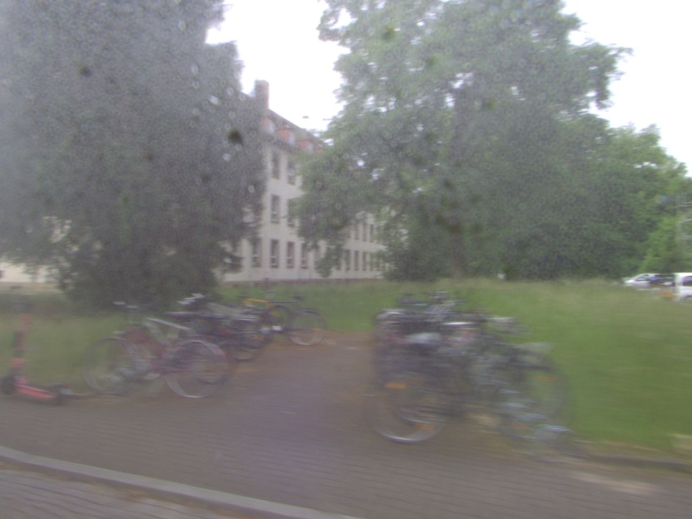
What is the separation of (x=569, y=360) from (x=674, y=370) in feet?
6.11

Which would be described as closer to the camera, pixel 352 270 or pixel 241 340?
pixel 241 340

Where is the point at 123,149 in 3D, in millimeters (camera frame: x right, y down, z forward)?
(-4868, -2315, 11082)

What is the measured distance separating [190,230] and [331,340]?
474 centimetres

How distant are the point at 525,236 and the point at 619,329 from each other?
37.5 m

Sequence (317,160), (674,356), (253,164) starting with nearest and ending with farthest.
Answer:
(674,356) < (253,164) < (317,160)

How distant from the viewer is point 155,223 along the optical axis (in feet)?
38.1

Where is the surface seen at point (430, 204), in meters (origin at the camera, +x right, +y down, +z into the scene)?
(4.24, -2.72, 27.46)

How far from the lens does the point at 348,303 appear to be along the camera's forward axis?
19206mm

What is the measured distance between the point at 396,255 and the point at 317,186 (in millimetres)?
10457

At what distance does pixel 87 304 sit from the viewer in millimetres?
15260

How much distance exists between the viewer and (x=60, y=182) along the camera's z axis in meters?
10.4

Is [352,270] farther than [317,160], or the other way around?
[352,270]

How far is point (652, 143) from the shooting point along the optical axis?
47465 millimetres

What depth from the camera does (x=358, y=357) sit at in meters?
9.46

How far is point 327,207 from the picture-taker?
97.6ft

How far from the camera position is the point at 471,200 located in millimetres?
24135

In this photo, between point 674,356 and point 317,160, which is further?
point 317,160

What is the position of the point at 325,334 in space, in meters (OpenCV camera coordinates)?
(-0.50, 1.75, 12.67)

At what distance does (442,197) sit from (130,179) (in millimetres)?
15983

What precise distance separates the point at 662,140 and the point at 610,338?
48.0 meters

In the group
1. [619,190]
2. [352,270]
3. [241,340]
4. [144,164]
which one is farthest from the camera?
[352,270]

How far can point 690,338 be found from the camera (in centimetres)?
605
